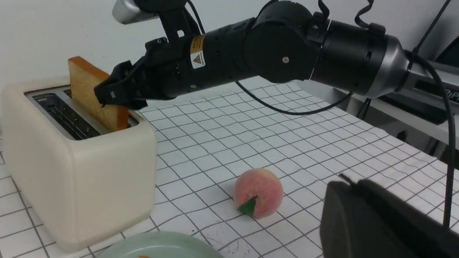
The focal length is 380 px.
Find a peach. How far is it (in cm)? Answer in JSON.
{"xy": [258, 190], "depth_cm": 55.4}
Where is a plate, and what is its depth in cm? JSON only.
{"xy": [154, 244], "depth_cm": 49.2}
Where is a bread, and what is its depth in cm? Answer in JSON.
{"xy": [87, 76], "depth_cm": 45.9}
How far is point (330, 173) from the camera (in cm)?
71.6
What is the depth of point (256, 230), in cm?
55.2
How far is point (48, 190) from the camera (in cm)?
45.5
